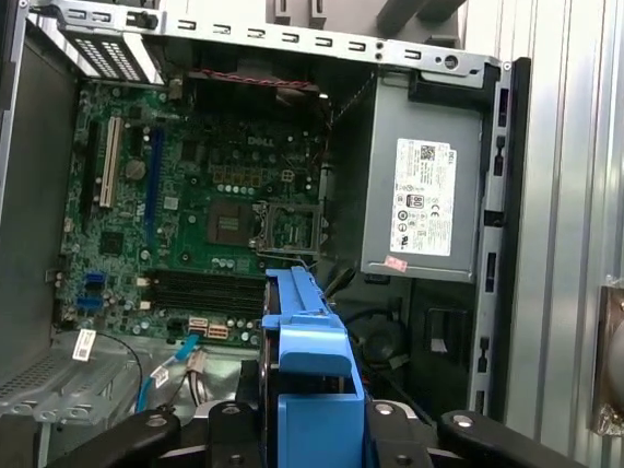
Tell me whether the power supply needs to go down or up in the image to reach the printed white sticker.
Down
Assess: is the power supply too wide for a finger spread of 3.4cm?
Yes
